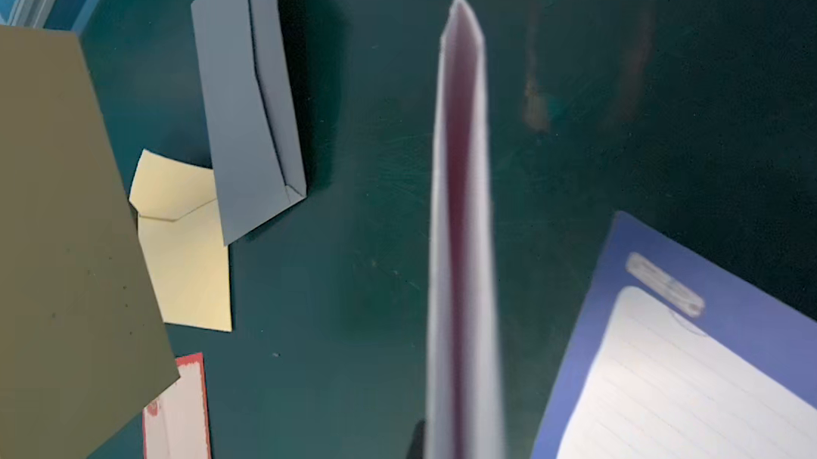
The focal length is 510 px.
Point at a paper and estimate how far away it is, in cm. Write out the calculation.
Pixel: (172, 193)
Edge pixels: (166, 158), (197, 326)
Size in pixels = √((197 - 166)² + (326 - 158)²) = 171 px
True size ≈ 15.2 cm
Depth = focal length · true size / size in pixels = 510 · 15.2 / 171 = 45.3 cm
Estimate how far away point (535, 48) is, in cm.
23.3
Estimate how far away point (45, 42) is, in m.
0.266
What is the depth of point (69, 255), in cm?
25.5
